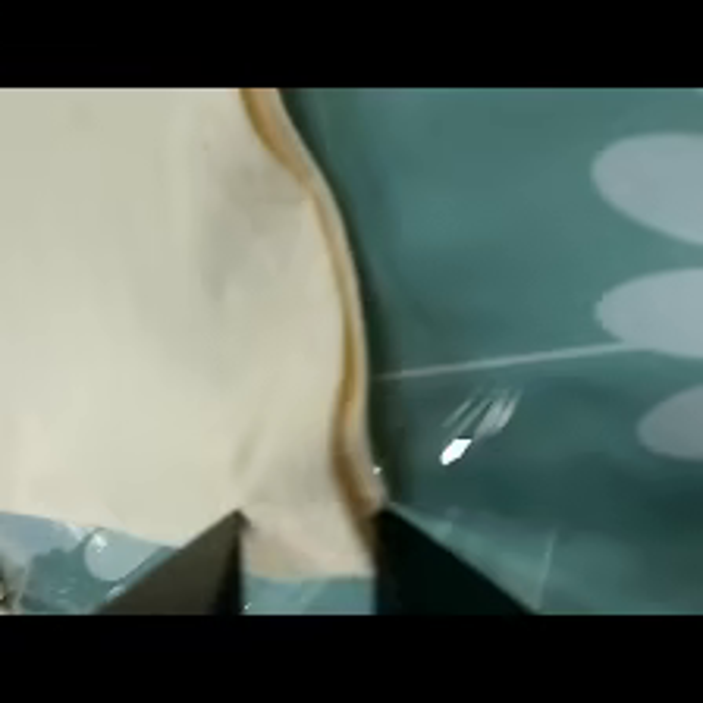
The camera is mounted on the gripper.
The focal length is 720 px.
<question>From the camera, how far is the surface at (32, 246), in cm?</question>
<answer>Roughly 18.5 centimetres</answer>
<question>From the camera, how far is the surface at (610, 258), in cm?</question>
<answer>Roughly 10.2 centimetres</answer>
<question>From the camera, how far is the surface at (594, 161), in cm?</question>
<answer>Roughly 9.5 centimetres</answer>
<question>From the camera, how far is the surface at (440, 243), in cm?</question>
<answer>Roughly 11.7 centimetres</answer>
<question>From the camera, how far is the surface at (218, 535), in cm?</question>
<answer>Roughly 17.2 centimetres</answer>
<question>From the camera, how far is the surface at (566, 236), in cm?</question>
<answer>Roughly 10.4 centimetres</answer>
